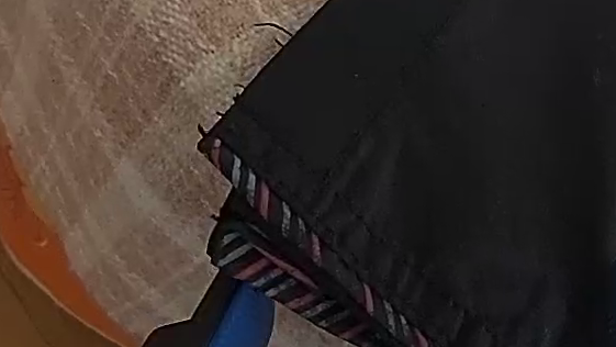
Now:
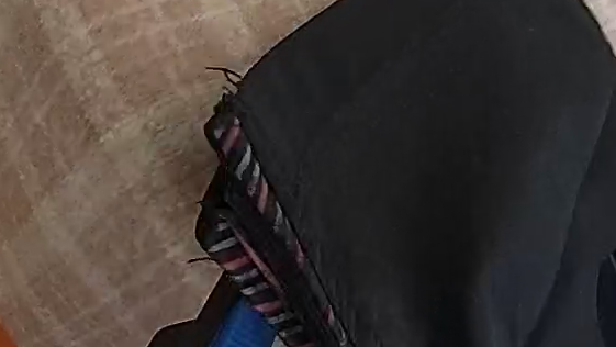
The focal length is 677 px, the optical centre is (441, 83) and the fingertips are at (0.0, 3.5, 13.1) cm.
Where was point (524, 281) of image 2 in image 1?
out of view
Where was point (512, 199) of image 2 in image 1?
out of view
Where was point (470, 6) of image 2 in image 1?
out of view
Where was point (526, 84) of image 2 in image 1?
out of view
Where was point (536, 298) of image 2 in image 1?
out of view
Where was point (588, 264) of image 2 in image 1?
out of view
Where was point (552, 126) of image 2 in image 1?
out of view
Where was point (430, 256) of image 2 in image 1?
[566, 184]
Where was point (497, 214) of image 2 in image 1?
out of view
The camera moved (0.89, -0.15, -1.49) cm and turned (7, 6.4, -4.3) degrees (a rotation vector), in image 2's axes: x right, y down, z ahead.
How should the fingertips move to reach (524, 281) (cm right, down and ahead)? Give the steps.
Match in image 1: out of view, so can't triangulate
Depth by eye ≈ 15.5 cm
Right of the camera ≈ 2.0 cm
Down from the camera ≈ 4.7 cm
Offset = (right, down, depth) - fingertips = (2.0, 4.7, 15.5) - (0.0, 3.5, 13.1) = (2.0, 1.2, 2.4) cm
Would the fingertips close on that exact spot? no
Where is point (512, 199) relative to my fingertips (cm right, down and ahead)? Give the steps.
Match in image 1: out of view, so can't triangulate
Depth by eye ≈ 16.3 cm
Right of the camera = (x - centre x) * depth / focal length = (512 - 441) * 16.3 / 677 = 1.7 cm
Down from the camera = (y - centre y) * depth / focal length = (199 - 83) * 16.3 / 677 = 2.8 cm
Offset = (right, down, depth) - fingertips = (1.7, 2.8, 16.3) - (0.0, 3.5, 13.1) = (1.7, -0.7, 3.2) cm
Would the fingertips close on that exact spot? no
